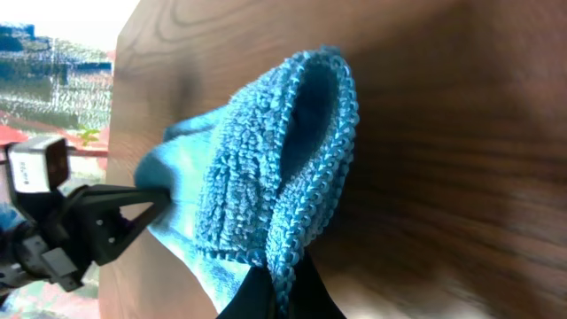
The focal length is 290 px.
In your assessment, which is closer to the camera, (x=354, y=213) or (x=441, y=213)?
(x=441, y=213)

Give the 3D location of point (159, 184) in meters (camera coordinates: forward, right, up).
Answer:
(0.285, -0.121, -0.026)

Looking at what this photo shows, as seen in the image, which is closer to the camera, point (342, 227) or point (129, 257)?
point (342, 227)

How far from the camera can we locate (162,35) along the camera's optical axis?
39.2cm

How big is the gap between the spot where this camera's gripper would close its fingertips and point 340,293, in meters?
0.04

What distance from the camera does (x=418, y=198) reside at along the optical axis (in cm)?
9.7

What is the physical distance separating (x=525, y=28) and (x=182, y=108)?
0.29 meters

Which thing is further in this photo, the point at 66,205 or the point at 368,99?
the point at 66,205

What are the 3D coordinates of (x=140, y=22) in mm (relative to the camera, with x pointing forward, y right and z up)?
(536, -264, 255)

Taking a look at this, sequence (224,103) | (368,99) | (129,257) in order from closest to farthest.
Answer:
(368,99) → (224,103) → (129,257)

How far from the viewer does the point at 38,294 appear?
93.9 centimetres

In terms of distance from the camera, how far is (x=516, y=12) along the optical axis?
7.7cm

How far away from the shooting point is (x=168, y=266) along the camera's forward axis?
316 millimetres

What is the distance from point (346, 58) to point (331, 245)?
0.269 feet

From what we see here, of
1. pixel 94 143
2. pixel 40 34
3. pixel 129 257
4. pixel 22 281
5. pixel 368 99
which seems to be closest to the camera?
pixel 368 99

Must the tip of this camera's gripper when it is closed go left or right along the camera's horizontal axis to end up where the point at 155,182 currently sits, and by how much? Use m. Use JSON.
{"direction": "left", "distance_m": 0.126}

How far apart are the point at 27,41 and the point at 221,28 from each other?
1.01 m

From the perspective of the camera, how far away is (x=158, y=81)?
397mm

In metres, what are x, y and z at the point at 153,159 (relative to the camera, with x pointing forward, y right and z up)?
(0.282, -0.125, -0.002)

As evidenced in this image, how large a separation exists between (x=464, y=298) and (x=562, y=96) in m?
0.06

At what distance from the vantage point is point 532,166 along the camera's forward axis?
7.3 centimetres

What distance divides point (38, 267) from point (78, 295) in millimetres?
989

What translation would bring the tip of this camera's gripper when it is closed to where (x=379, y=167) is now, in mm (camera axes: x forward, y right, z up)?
(15, 38, 31)

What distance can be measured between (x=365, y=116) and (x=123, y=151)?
0.61 meters

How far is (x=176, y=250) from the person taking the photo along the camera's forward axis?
0.26 metres

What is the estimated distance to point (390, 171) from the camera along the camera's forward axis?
10.6cm

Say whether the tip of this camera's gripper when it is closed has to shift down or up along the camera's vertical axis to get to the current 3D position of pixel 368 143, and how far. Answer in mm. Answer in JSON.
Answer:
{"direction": "up", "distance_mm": 40}
